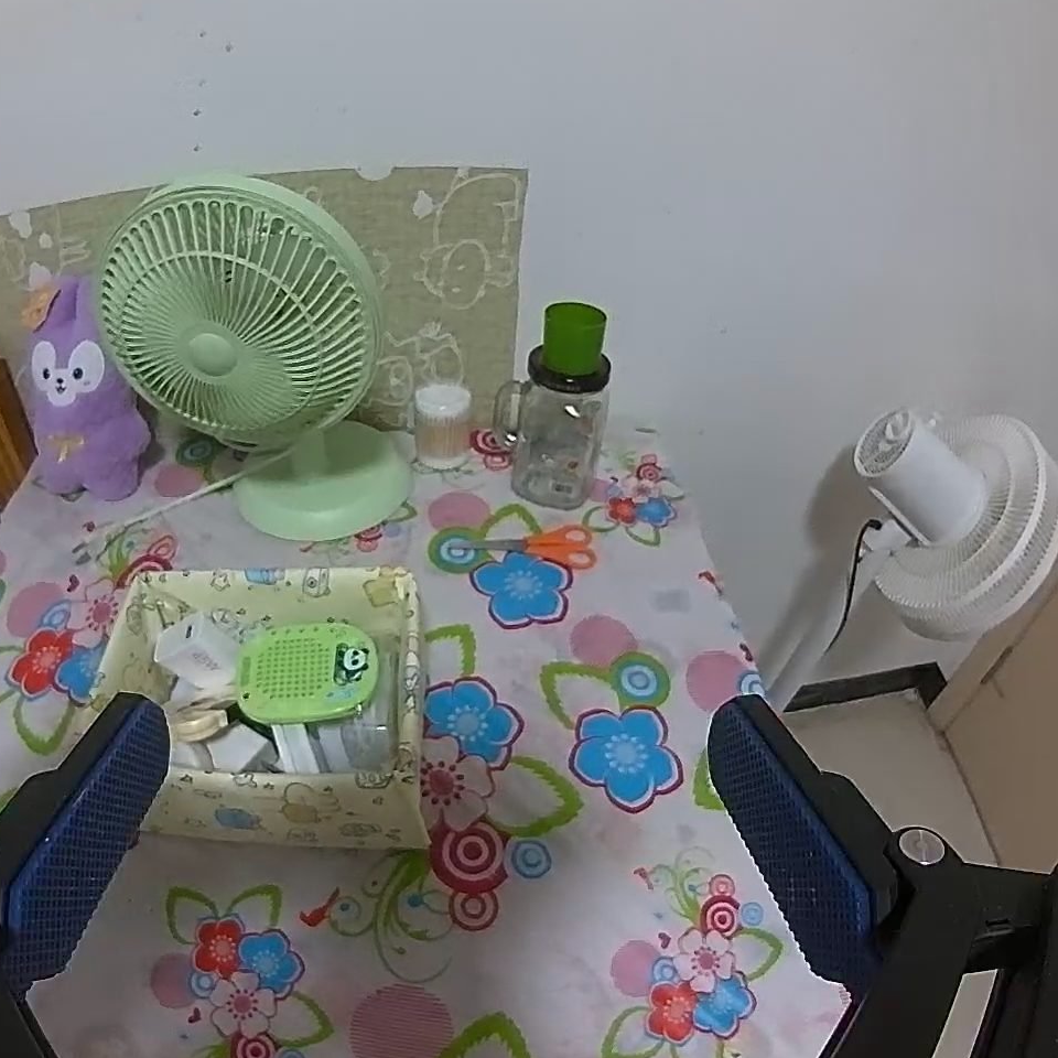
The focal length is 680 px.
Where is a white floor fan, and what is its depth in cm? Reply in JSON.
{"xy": [971, 495], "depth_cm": 59.3}
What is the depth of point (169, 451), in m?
0.705
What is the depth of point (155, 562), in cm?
57.9
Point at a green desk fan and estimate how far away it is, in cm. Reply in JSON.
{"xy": [236, 301], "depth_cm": 40.2}
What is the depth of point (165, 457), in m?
0.698
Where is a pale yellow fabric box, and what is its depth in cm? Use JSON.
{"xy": [334, 808], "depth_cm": 33.3}
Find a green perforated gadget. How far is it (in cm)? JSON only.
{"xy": [316, 669], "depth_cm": 41.0}
